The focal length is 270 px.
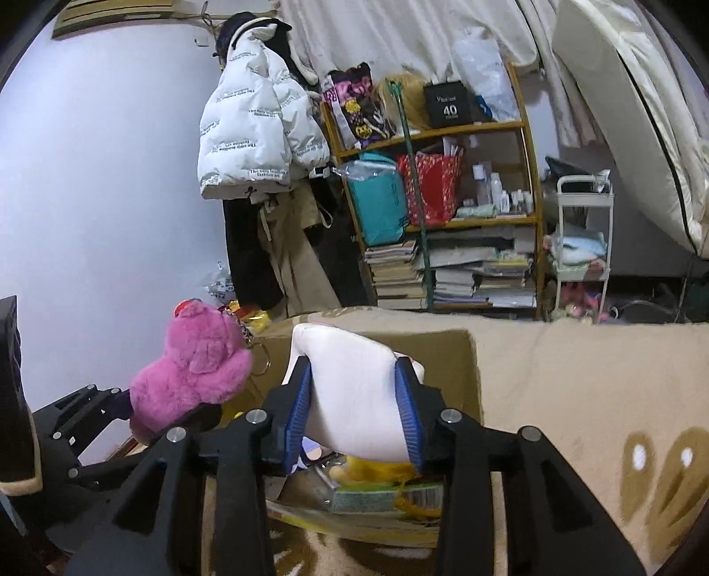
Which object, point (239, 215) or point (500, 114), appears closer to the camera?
point (500, 114)

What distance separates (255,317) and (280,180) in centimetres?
59.1

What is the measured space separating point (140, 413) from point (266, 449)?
11.8 centimetres

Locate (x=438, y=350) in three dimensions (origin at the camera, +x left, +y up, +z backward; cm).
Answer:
(-6.8, -4.5, -20.8)

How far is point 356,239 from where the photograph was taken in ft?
3.686

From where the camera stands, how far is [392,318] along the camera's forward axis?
1.530ft

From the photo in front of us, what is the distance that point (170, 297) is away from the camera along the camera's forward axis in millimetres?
959

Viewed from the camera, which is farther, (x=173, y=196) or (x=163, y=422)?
(x=173, y=196)

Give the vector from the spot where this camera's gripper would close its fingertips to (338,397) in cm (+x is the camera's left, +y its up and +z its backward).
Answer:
(0.7, -0.6, 2.1)

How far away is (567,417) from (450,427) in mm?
239

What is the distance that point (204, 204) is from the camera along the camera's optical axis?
105.6cm

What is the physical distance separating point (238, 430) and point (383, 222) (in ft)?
3.052

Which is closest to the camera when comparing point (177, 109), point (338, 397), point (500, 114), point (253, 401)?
point (338, 397)

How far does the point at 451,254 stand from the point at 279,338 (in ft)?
2.825

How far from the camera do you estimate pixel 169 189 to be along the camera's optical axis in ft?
2.990

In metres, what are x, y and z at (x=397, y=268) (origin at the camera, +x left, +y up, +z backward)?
(-0.170, 0.100, -1.032)

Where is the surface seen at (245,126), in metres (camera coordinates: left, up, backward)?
(0.318, 0.497, -0.654)

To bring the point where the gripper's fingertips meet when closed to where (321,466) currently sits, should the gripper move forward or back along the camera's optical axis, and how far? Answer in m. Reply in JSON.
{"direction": "forward", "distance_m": 0.098}

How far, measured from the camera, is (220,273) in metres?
1.097

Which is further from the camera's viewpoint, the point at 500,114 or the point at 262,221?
the point at 262,221

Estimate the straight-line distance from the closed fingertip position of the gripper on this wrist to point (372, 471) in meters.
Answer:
0.095

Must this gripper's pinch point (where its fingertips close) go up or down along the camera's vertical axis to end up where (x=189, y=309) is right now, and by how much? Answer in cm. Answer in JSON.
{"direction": "up", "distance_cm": 2.7}

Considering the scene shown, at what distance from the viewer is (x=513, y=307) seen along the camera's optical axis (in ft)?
2.968

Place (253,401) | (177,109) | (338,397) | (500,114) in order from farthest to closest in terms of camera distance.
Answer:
(177,109) > (500,114) > (253,401) > (338,397)

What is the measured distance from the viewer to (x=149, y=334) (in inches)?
34.70

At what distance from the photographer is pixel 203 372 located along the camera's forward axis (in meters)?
0.136

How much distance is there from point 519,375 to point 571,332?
0.123 meters
